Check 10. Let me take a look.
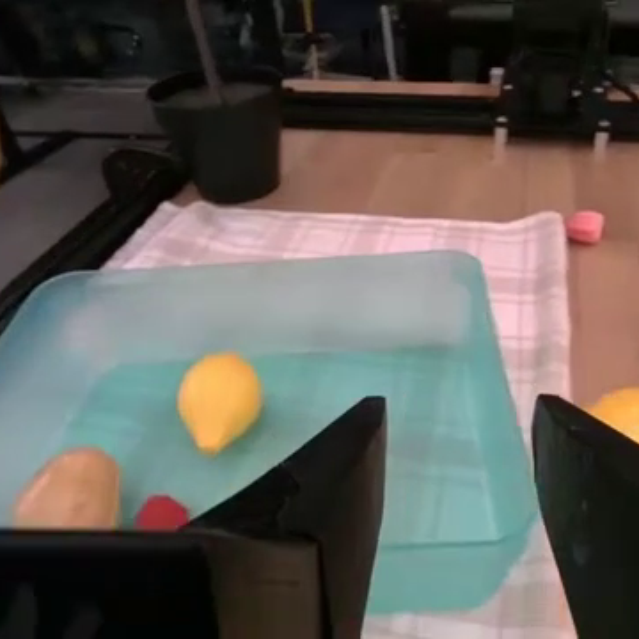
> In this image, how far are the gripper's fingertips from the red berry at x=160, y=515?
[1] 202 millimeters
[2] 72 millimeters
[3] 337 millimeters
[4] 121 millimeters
[1]
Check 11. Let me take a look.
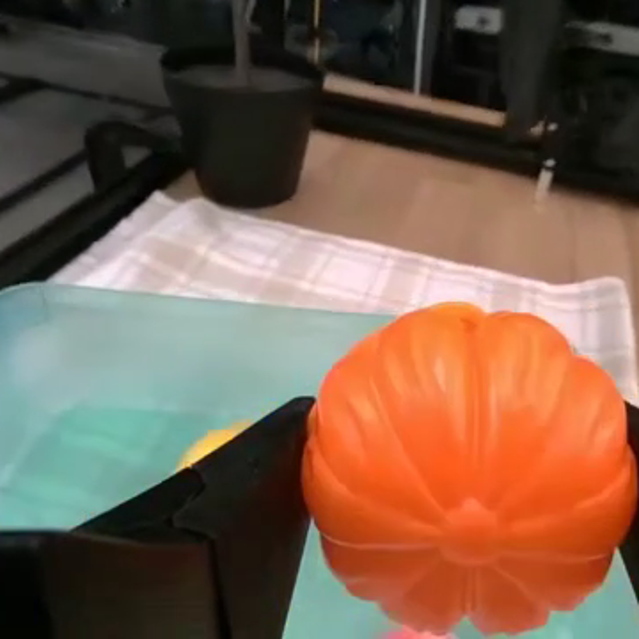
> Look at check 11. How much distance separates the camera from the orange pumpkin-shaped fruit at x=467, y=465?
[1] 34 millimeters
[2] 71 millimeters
[2]
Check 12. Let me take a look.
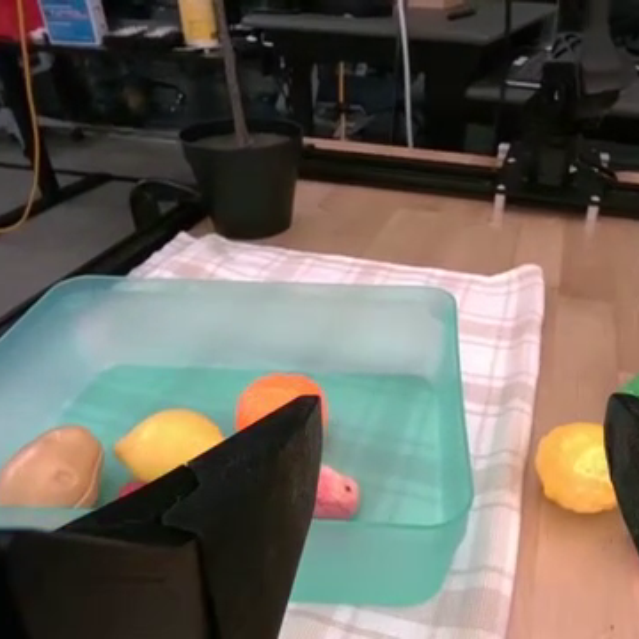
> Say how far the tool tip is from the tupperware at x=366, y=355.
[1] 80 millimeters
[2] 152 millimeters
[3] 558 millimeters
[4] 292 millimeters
[4]
